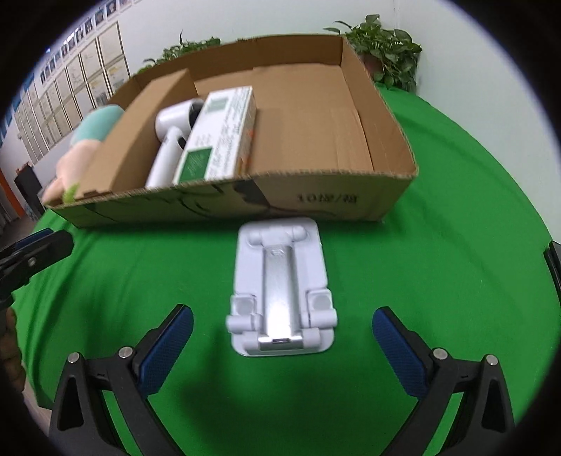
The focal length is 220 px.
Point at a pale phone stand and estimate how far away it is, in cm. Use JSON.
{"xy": [281, 301], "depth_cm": 12.7}
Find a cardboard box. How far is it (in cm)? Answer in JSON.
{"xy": [332, 154], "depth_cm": 21.5}
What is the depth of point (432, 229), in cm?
17.7
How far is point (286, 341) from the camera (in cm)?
11.1
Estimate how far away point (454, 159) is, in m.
0.265
